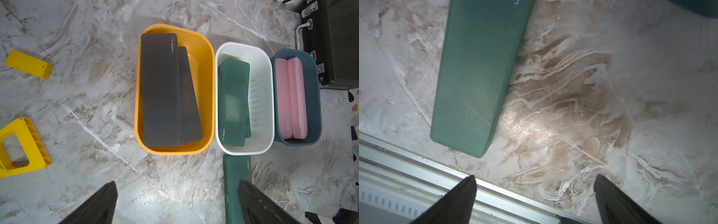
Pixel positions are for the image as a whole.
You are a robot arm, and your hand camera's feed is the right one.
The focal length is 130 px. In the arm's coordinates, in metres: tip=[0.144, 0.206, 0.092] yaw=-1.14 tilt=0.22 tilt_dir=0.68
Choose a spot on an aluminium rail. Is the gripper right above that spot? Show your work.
Aluminium rail: pixel (417, 174)
Spot straight below the gripper: (539, 135)
Gap right in the image: about -0.194 m
Gap up in the image: about -0.067 m
Image right, in the arm's axes = (cos(yaw), sin(yaw)) = (cos(-1.14), sin(-1.14)) = (0.418, -0.909)
Image up, in the arm's axes = (-sin(yaw), cos(yaw)) = (0.909, 0.418)
Move = gap right * image right + gap up * image up = -0.194 * (0.418, -0.909) + (-0.067) * (0.909, 0.418) = (-0.142, 0.148) m
Goal = tip + move = (0.144, 0.206) + (-0.142, 0.148) = (0.002, 0.354) m
Distance to move = sqrt((-0.142)^2 + 0.148^2) = 0.205 m
Lined up (within 0.02 m)? 0.205 >= 0.02, so no
